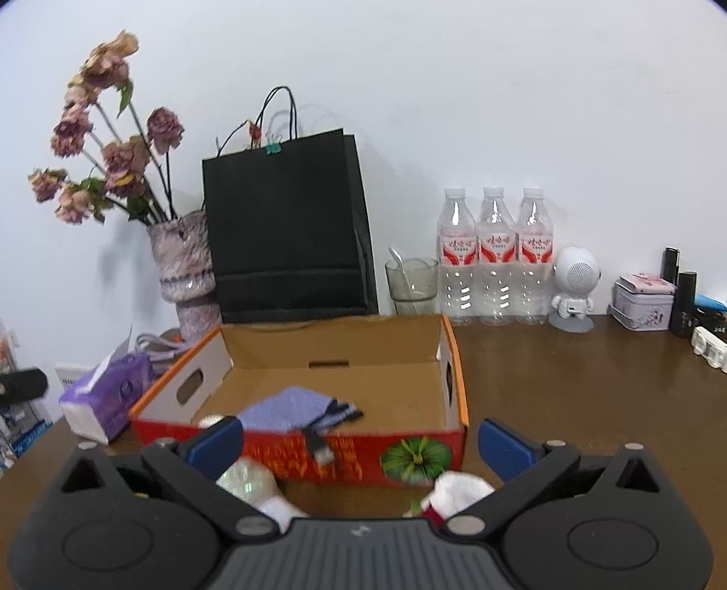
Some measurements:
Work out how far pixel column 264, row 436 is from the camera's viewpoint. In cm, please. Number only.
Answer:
27.0
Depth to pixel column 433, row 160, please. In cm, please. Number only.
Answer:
55.1
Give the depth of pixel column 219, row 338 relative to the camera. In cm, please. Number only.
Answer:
49.6
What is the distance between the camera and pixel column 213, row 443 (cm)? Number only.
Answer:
10.1
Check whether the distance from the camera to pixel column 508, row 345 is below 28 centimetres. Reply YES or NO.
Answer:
NO
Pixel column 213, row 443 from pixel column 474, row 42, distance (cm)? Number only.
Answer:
63.4
